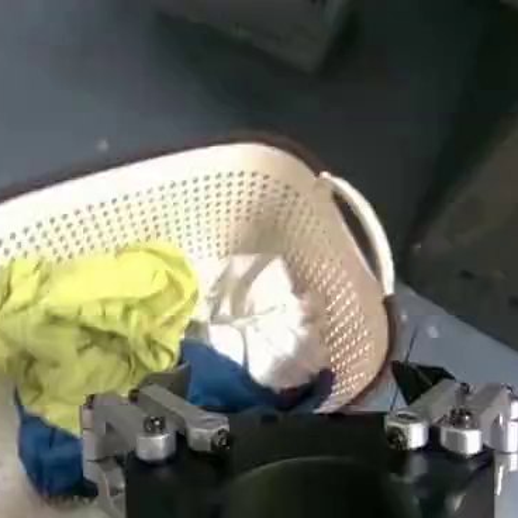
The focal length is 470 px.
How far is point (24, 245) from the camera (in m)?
0.48
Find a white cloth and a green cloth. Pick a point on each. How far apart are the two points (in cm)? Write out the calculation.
White cloth: at (256, 321), depth ≈ 51.4 cm
Green cloth: at (87, 316), depth ≈ 47.3 cm
Gap in the image plane ≈ 17.2 cm
Depth gap = 51.4 - 47.3 = 4.1 cm
Total distance = √(gap in the image plane² + depth gap²) = √(17.2² + 4.1²) = 17.7 cm
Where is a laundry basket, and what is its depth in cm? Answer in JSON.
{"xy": [228, 199], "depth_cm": 53.8}
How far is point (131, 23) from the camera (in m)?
0.89
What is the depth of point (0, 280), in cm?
48.0
